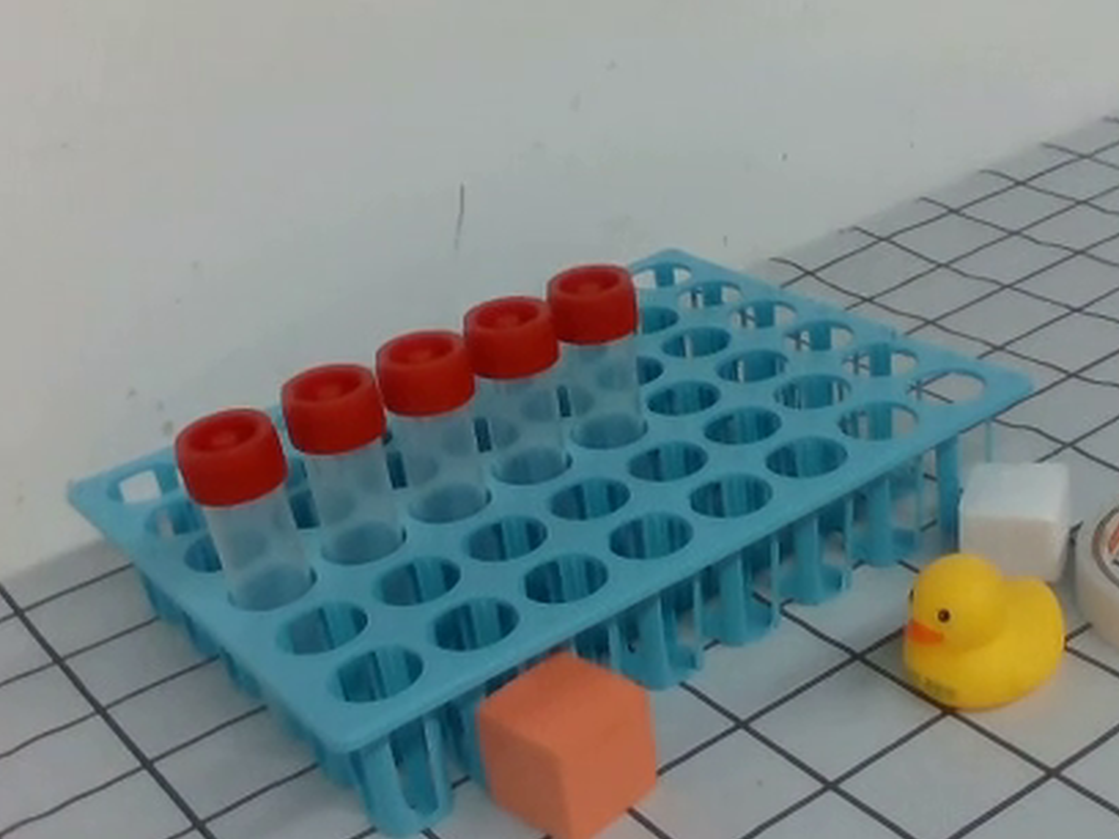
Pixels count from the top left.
Question: Quick check: the orange block wider than 9 centimetres?
Answer: no

Question: I'm curious how long the test tube located at (231, 464) is. I need it in centimeters. Roughly is fine. Leave out the unit.
Answer: 6

Question: Quick one: depth of the test tube located at (231, 464) (centimeters)? Roughly is fine. Leave out the unit.
Answer: 46

Question: The test tube located at (231, 464): how wide (centimeters)? Roughly is fine. Leave out the unit.
Answer: 2

Question: What's the range from the camera to the orange block (centimeters)? Roughly is fine. Leave out the unit.
Answer: 44

